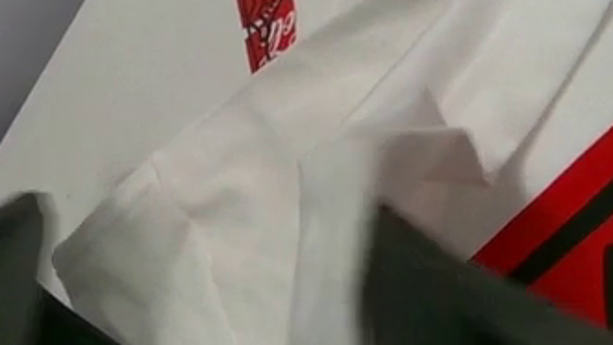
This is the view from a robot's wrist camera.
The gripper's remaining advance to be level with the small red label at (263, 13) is 0.173 m.
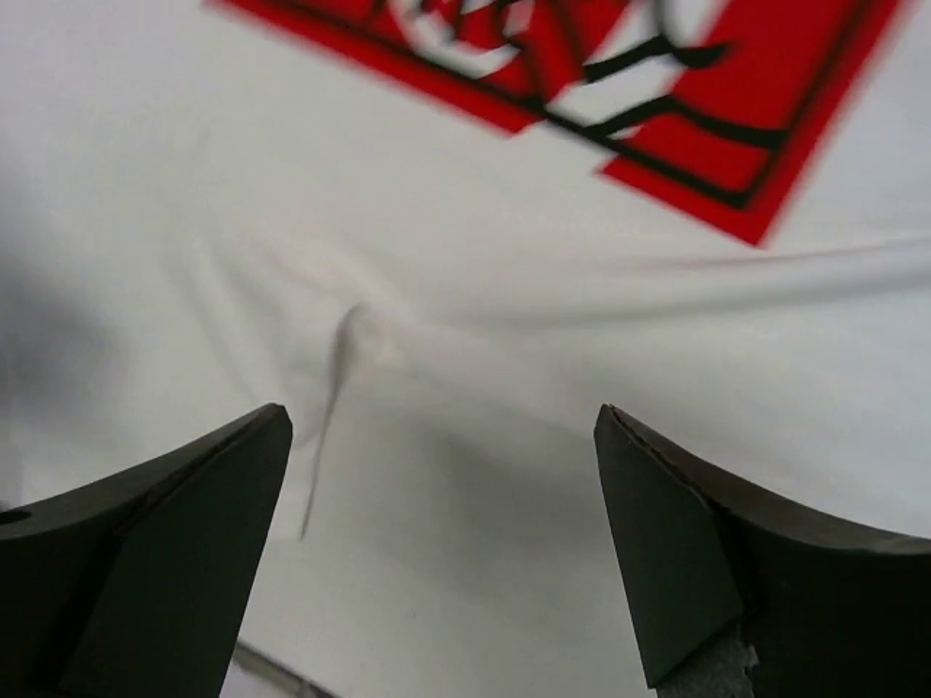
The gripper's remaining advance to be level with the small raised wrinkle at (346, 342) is 0.088 m.
